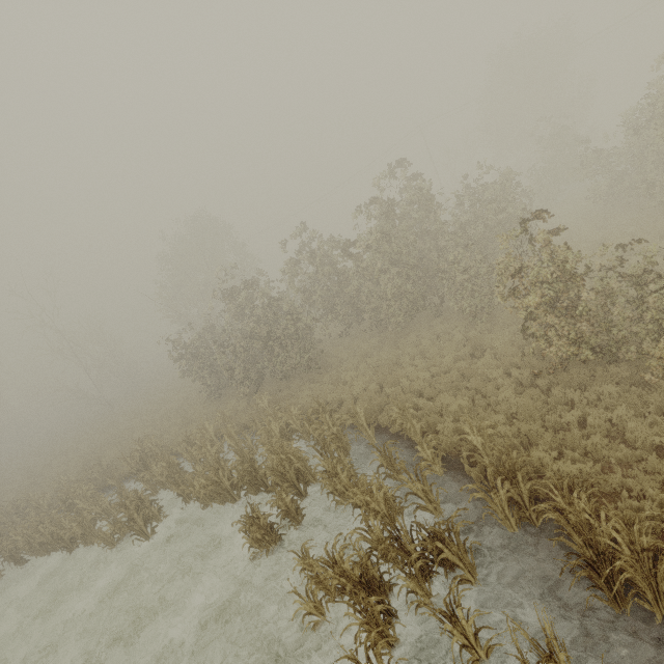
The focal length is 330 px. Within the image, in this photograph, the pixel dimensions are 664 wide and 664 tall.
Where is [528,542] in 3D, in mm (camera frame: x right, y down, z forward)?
(3697, 3950, 6242)

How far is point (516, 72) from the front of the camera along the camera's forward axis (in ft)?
106

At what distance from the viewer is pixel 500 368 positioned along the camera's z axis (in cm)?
1043

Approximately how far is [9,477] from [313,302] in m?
31.9

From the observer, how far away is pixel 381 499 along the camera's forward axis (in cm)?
749

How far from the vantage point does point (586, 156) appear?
18188 mm

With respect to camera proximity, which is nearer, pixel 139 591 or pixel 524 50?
pixel 139 591

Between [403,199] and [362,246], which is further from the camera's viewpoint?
[403,199]

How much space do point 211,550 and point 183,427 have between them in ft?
35.6

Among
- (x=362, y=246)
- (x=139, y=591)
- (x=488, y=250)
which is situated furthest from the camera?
(x=488, y=250)

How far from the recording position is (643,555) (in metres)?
4.21

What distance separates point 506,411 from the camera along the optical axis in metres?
9.02

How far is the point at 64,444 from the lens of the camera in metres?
30.5

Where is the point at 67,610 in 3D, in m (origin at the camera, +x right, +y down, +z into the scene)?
(-9.08, 9.58, 11.42)

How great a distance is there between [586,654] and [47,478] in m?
30.0

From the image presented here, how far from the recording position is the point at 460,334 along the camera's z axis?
1370 cm

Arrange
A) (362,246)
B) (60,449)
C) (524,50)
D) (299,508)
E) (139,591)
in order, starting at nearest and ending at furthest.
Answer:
(299,508) → (139,591) → (362,246) → (60,449) → (524,50)

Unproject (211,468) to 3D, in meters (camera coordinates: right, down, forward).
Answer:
(-4.27, 4.82, 11.73)

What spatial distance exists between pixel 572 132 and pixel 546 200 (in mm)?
5061
